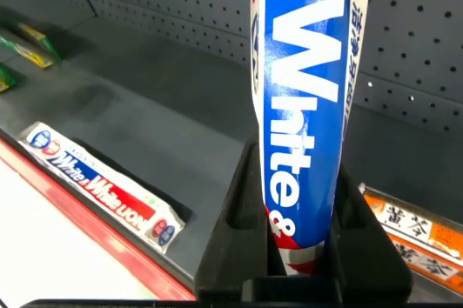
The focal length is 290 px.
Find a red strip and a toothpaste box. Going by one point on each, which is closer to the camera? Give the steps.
Red strip: pixel (148, 272), depth: about 27.4 cm
Toothpaste box: pixel (138, 209), depth: about 24.7 cm
Comparison: 24.7 < 27.4
Closer: toothpaste box
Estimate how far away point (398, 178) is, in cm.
29.6
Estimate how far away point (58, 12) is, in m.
0.578
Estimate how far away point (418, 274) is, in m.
0.234
